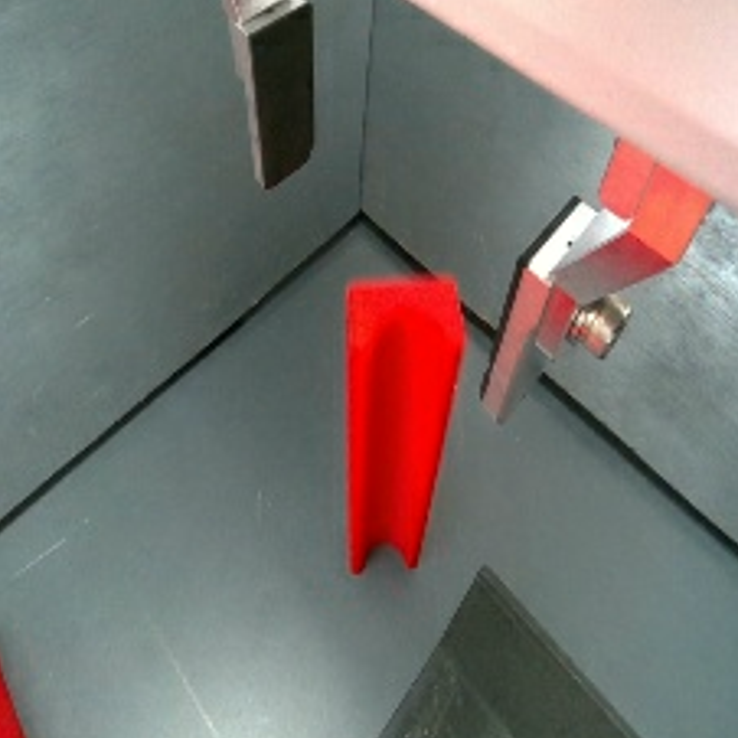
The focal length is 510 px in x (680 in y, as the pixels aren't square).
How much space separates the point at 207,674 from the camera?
0.259 m

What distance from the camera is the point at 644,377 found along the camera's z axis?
312 millimetres

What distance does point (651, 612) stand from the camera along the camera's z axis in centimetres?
28.2

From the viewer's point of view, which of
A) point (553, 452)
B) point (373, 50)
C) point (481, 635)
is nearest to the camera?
point (481, 635)

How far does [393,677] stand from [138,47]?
1.038ft

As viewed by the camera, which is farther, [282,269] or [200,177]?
[282,269]

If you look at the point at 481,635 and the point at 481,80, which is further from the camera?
the point at 481,80

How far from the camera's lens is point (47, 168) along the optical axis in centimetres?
28.8

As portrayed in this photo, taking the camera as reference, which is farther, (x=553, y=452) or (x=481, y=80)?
(x=481, y=80)

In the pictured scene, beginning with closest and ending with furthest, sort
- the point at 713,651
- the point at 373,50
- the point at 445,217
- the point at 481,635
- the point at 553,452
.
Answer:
1. the point at 481,635
2. the point at 713,651
3. the point at 553,452
4. the point at 445,217
5. the point at 373,50

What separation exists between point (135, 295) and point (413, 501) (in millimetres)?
202

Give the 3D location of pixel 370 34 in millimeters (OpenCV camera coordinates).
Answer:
(1, -202, 407)

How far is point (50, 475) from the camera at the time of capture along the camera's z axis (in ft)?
0.969

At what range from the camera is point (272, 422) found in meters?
0.328

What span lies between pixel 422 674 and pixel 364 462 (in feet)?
0.335

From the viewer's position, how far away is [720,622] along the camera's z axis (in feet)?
0.924

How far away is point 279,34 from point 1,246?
24.2 cm

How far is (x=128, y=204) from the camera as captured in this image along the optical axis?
313 mm

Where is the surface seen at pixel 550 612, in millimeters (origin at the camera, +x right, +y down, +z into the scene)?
(98, 99, 280)

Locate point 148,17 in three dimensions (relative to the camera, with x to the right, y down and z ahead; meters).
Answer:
(-0.140, -0.167, 0.315)

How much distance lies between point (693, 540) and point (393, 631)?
0.592 ft

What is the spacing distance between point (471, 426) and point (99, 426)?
234 millimetres

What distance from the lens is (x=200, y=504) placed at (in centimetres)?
30.1
